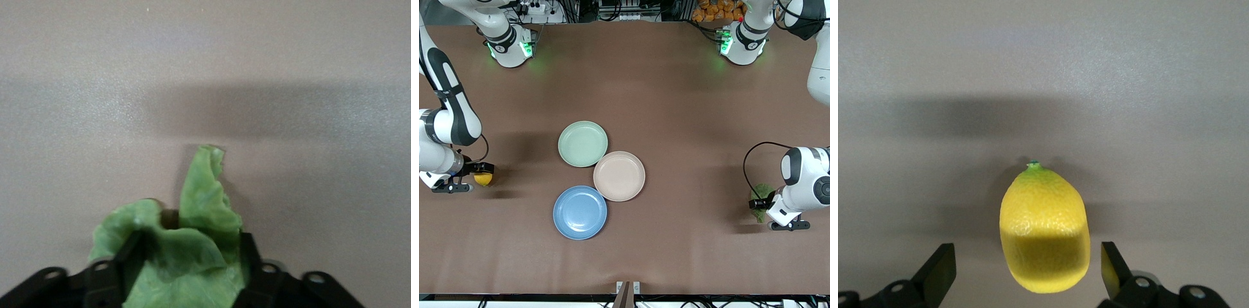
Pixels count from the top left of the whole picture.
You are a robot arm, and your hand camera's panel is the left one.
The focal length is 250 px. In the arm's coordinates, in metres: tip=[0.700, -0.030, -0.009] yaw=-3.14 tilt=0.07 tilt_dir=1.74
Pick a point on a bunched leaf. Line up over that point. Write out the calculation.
Bunched leaf: at (193, 225)
Spot straight below the gripper: (192, 250)
Gap right in the image ≈ 0.002 m
Gap up in the image ≈ 0.027 m
Image right, in the arm's axes = (cos(yaw), sin(yaw)) = (cos(-3.14), sin(-3.14)) = (-1.000, -0.002)
Image up, in the arm's axes = (-sin(yaw), cos(yaw)) = (0.002, -1.000)
Move = gap right × image right + gap up × image up = 0.002 × (-1.000, -0.002) + 0.027 × (0.002, -1.000) = (-0.002, -0.027) m
Target = tip + move = (0.700, -0.030) + (-0.002, -0.027) = (0.698, -0.057) m
Distance to move = √((-0.002)² + (-0.027)²) = 0.027 m
Lined up before the move (within 0.02 m)? 0.027 ≥ 0.02, so no
